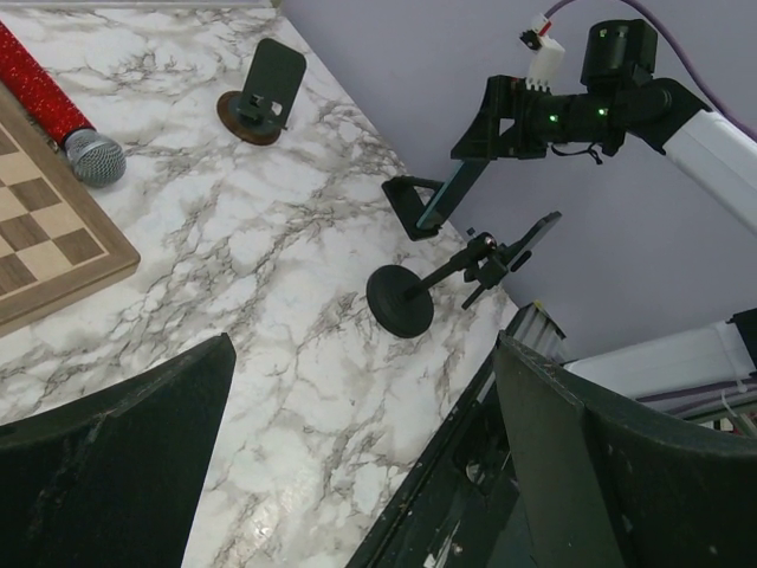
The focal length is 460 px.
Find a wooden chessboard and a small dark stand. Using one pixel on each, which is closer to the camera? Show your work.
Wooden chessboard: pixel (64, 251), depth ≈ 41.3 cm
Small dark stand: pixel (253, 113), depth ≈ 60.9 cm
Compare the depths: 41.3 < 60.9
Closer to the camera: wooden chessboard
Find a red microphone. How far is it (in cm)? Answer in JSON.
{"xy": [96, 156], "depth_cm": 45.2}
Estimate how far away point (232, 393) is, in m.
0.471
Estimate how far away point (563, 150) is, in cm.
62.8
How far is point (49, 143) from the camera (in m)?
0.456
